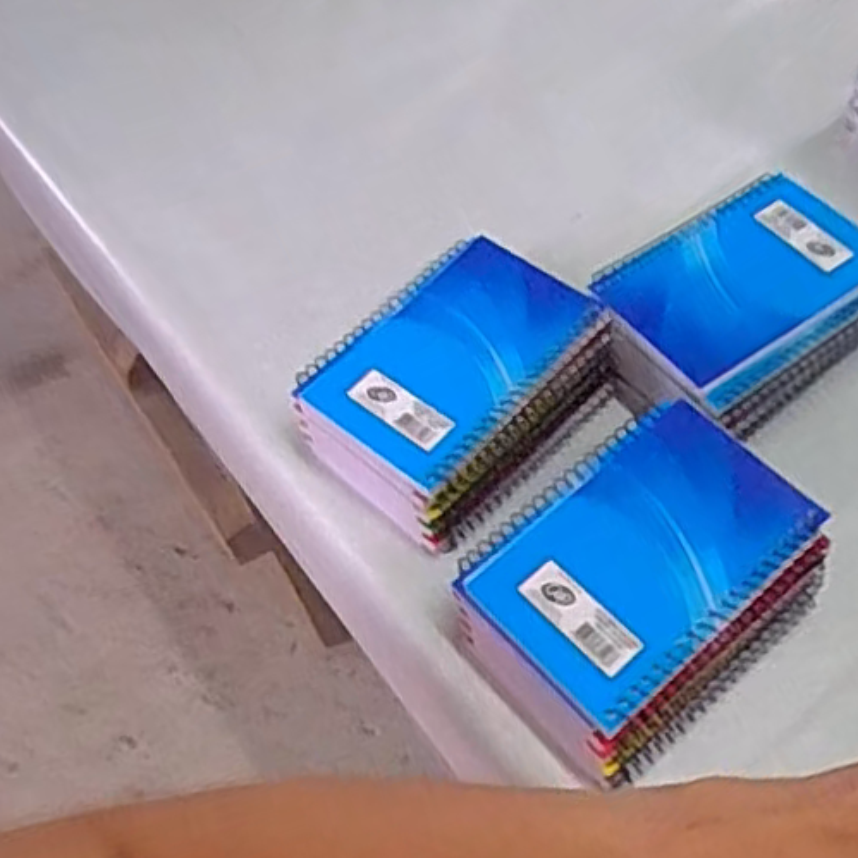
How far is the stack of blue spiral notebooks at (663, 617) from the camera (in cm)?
43.4
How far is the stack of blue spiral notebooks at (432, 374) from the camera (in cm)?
49.9
